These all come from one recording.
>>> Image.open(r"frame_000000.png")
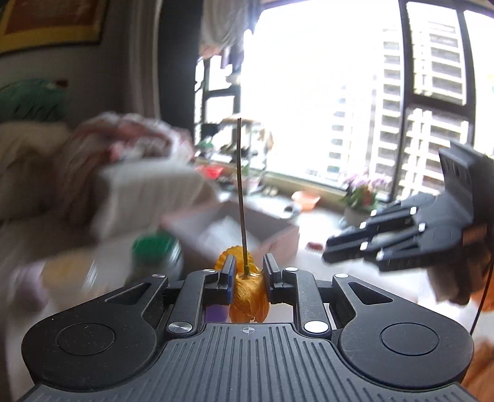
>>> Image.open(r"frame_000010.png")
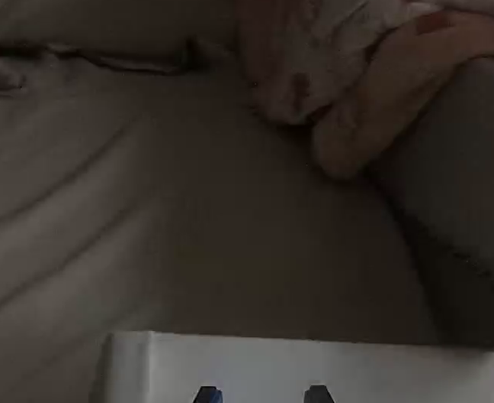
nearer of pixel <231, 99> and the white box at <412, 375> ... white box at <412, 375>
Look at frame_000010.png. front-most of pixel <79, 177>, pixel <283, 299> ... pixel <283, 299>
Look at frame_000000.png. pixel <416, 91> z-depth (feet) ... 4.9
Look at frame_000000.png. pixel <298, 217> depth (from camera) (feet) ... 6.7
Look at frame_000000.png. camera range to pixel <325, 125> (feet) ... 7.5
